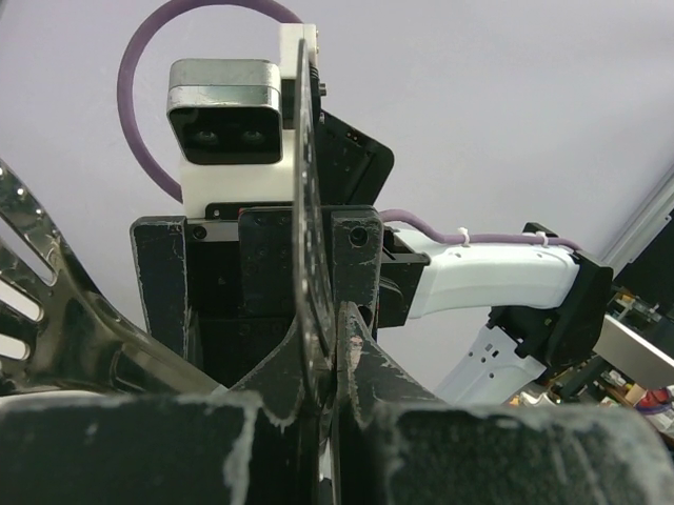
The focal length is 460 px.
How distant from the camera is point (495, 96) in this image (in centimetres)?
70.0

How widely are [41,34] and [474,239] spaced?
26.74 inches

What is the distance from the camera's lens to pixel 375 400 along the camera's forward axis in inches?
2.86

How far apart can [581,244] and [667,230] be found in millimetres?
210

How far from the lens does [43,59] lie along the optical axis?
0.664m

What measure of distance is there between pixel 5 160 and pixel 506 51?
78.6 centimetres

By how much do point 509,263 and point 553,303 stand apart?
0.264 feet

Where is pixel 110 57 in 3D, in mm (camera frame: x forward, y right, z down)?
(668, -336, -289)

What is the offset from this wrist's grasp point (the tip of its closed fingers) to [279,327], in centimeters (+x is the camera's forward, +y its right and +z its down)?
(6.1, -2.4, 1.6)

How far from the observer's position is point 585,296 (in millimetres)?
418

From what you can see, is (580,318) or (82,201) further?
(82,201)

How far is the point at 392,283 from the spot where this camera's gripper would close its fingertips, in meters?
0.178

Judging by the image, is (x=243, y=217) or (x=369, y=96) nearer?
(x=243, y=217)

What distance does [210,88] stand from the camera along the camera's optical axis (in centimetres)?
16.8

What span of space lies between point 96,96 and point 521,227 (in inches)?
27.80

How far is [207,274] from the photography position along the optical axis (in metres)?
0.206

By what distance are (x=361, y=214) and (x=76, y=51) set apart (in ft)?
2.216

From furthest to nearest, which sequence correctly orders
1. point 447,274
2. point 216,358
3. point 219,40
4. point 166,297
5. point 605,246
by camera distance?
point 605,246
point 219,40
point 447,274
point 216,358
point 166,297

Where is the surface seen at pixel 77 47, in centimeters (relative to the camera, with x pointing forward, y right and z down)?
(66.2, -38.1, -30.1)

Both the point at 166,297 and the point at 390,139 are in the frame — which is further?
the point at 390,139

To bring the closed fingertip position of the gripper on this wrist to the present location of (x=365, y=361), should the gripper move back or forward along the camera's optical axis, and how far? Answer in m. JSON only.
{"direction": "back", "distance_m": 0.056}

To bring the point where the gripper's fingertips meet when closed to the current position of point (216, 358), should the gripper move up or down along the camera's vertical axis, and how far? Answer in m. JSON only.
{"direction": "down", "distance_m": 0.030}

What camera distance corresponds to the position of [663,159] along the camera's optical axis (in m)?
0.741

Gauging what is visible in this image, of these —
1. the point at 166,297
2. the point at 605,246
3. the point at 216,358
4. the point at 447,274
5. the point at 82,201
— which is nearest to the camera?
the point at 166,297

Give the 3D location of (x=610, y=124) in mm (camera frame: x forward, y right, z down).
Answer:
(721, 436, -204)

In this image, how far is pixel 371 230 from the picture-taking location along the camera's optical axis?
7.36 inches

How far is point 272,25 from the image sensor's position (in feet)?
2.185
